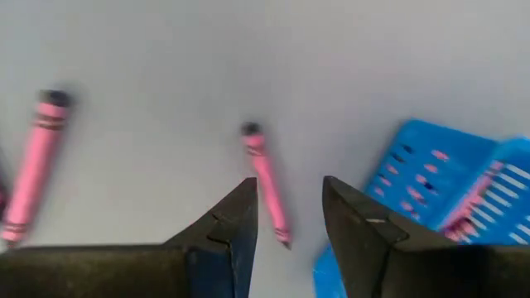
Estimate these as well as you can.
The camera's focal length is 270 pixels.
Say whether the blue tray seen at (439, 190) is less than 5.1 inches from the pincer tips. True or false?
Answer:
true
